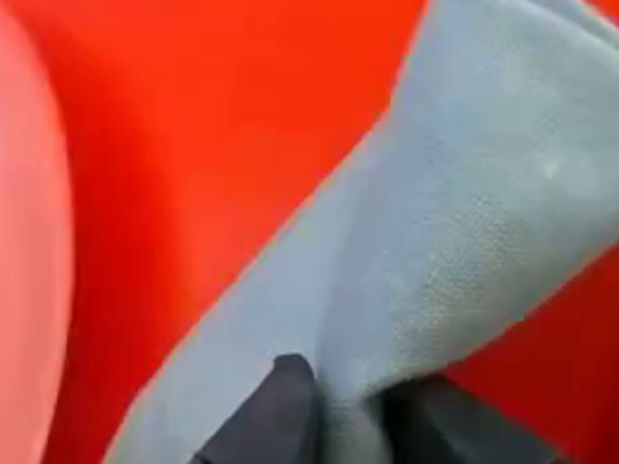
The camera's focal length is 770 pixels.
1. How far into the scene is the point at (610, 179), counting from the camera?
3.7 inches
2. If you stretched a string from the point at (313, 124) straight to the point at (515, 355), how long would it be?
3.2 inches
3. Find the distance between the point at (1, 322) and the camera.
9.8 inches
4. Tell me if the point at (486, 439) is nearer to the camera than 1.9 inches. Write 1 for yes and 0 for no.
0
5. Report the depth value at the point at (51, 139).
8.8 inches
